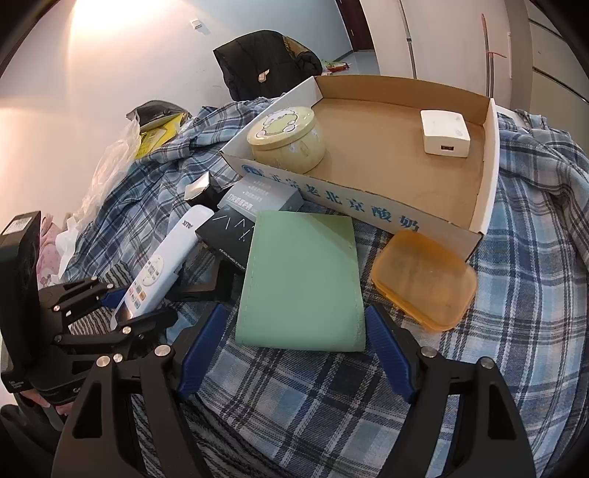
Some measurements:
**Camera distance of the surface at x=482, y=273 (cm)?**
10.6 cm

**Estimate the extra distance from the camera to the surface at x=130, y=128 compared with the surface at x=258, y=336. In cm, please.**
29.7 cm

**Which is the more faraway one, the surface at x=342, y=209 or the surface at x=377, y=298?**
The surface at x=342, y=209

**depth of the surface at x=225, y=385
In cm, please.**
12.8 cm

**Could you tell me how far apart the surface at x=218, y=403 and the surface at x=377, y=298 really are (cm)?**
12.2 cm

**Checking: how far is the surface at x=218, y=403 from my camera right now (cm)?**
11.4 cm

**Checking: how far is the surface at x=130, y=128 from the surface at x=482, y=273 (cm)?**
69.7 cm

